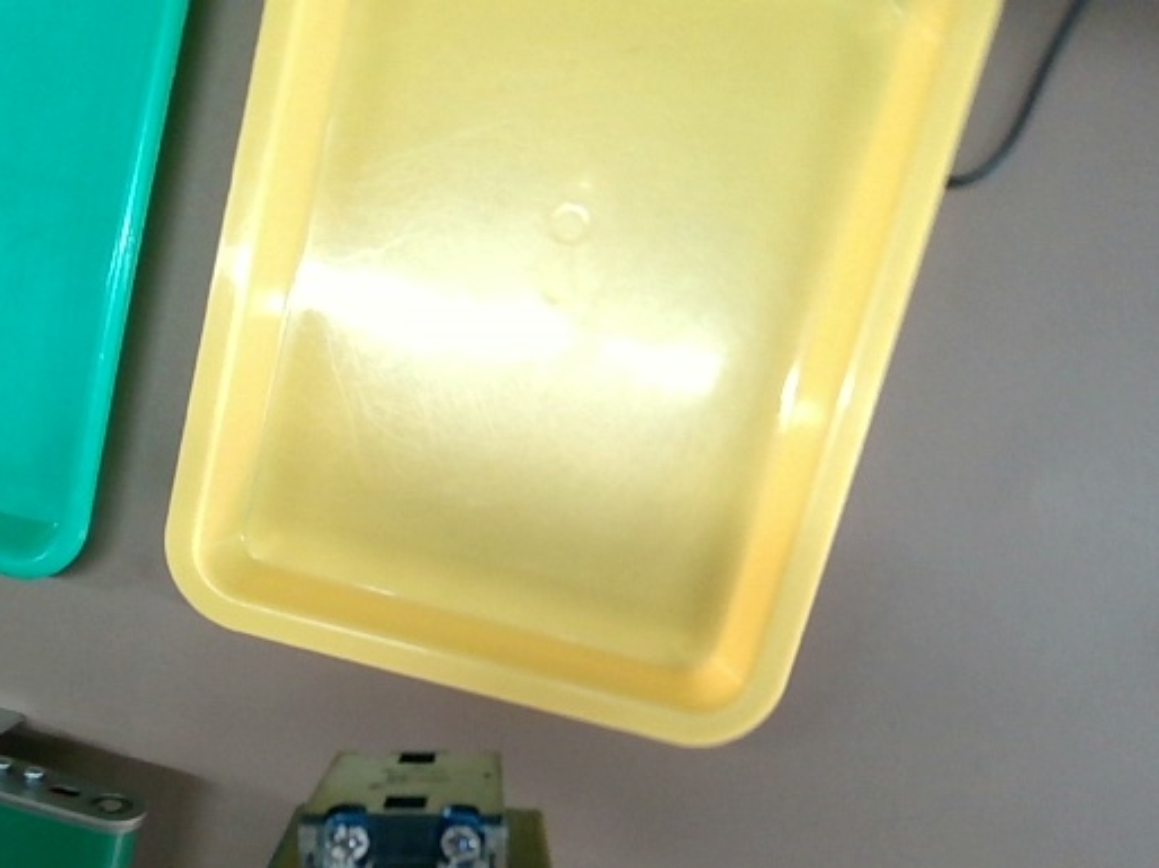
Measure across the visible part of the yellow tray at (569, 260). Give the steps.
Real size ≈ 26.3 cm
Edge pixels: (227, 219), (879, 382)
Size in the image = sqrt((879 - 227)^2 + (382 - 219)^2) = 672 px
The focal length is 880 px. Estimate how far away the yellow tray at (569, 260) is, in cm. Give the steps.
Distance = focal length * real size / size in the image = 880 * 26.3 / 672 = 34.4 cm
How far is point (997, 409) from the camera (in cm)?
36.2
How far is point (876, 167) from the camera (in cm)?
34.3
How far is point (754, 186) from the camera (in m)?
0.352
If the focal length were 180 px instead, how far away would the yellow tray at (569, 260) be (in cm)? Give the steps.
Distance = focal length * real size / size in the image = 180 * 26.3 / 672 = 7.0 cm
